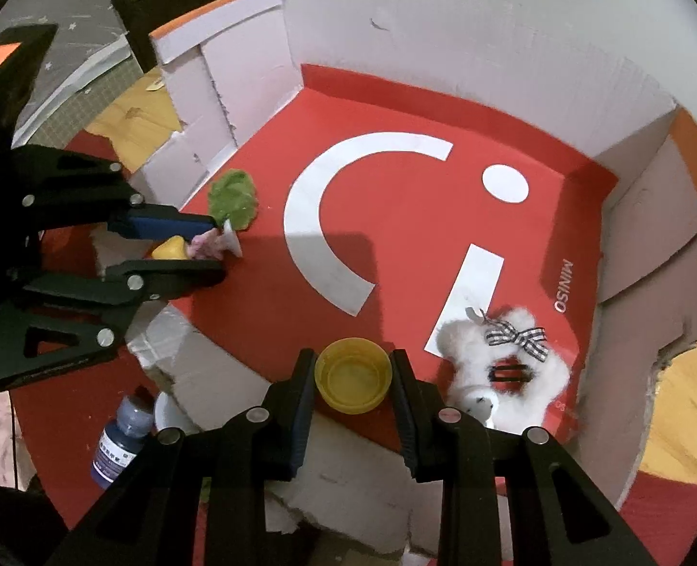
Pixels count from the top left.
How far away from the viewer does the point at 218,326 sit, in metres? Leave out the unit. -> 0.13
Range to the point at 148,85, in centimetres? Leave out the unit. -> 31
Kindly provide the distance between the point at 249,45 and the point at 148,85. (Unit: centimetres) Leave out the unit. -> 33
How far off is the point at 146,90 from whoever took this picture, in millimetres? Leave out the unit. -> 301
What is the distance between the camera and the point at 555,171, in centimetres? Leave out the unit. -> 16
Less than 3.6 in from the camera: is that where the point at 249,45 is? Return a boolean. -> False
